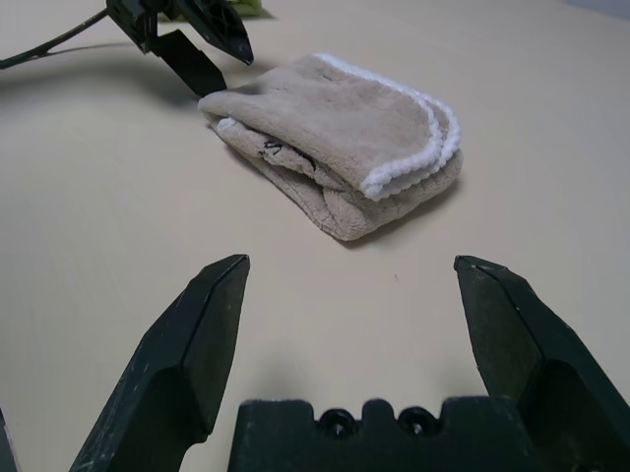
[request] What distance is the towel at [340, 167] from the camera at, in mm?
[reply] Close to 208 millimeters.
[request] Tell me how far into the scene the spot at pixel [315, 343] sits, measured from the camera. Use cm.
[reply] The depth is 16.8 centimeters.
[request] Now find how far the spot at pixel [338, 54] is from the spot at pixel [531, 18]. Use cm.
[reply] ~49.2 centimeters
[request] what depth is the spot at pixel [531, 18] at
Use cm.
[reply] 69.9 centimeters.
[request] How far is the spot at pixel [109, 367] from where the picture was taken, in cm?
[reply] Around 15.1 centimeters.
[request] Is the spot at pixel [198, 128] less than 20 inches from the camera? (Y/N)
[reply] Y
